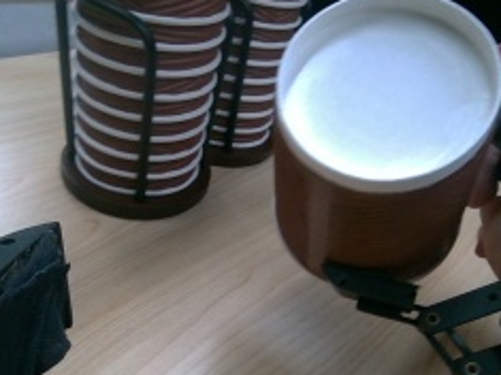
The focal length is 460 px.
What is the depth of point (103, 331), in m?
0.236
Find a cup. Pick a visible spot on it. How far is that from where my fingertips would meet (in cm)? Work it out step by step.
Where the fingertips would meet: pixel (281, 260), depth ≈ 11.2 cm
Cup: pixel (391, 75), depth ≈ 14.3 cm
Forward = object depth - fingertip depth = 14.3 - 11.2 = 3.1 cm
Right of the fingertips ≈ 3.7 cm
Down from the fingertips ≈ -5.6 cm
Straight-line distance = √(forward² + right² + down²) = √(3.1² + 3.7² + (-5.6)²) = 7.4 cm
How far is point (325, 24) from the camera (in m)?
0.146
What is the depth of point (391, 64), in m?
0.143
